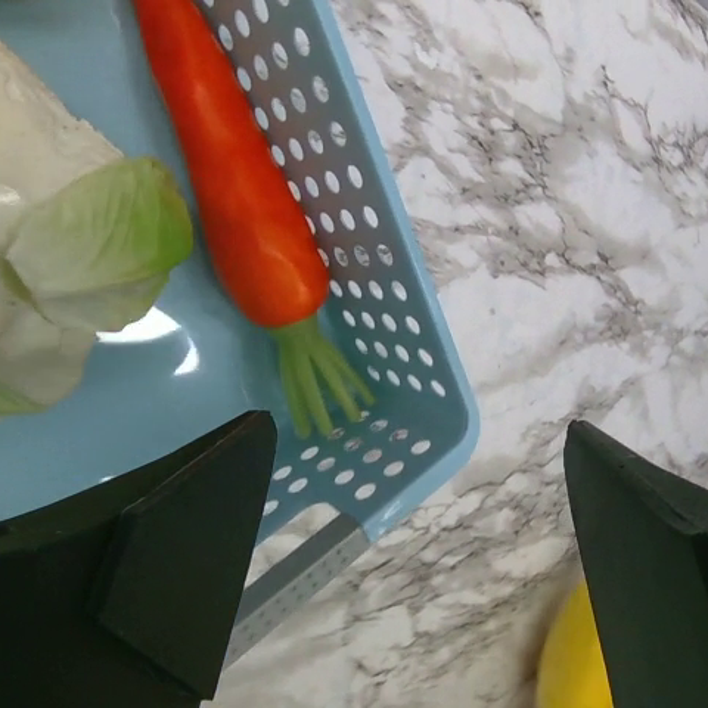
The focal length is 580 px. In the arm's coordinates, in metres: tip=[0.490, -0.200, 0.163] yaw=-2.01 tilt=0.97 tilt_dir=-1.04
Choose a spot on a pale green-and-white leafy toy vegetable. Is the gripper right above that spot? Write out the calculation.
Pale green-and-white leafy toy vegetable: pixel (78, 229)
Spot straight below the gripper: (231, 374)
Gap right in the picture ≈ -0.064 m
Gap up in the picture ≈ 0.053 m
Picture right, in the arm's axes = (cos(yaw), sin(yaw)) = (cos(-2.01), sin(-2.01)) = (-0.425, -0.905)
Picture up, in the arm's axes = (-sin(yaw), cos(yaw)) = (0.905, -0.425)
Move = gap right × picture right + gap up × picture up = -0.064 × (-0.425, -0.905) + 0.053 × (0.905, -0.425) = (0.075, 0.035) m
New position = tip + move = (0.490, -0.200) + (0.075, 0.035) = (0.565, -0.165) m
Length of the move = √(0.075² + 0.035²) = 0.083 m
Lined up (within 0.02 m)? 0.083 ≥ 0.02, so no
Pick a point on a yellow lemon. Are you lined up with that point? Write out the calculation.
Yellow lemon: pixel (571, 677)
Spot straight below the gripper: (231, 374)
Gap right in the picture ≈ 0.193 m
Gap up in the picture ≈ -0.212 m
Picture right, in the arm's axes = (cos(yaw), sin(yaw)) = (cos(-2.01), sin(-2.01)) = (-0.425, -0.905)
Picture up, in the arm's axes = (-sin(yaw), cos(yaw)) = (0.905, -0.425)
Move = gap right × picture right + gap up × picture up = 0.193 × (-0.425, -0.905) + (-0.212) × (0.905, -0.425) = (-0.274, -0.085) m
New position = tip + move = (0.490, -0.200) + (-0.274, -0.085) = (0.216, -0.285) m
Length of the move = √((-0.274)² + (-0.085)²) = 0.287 m
Lined up (within 0.02 m)? 0.287 ≥ 0.02, so no
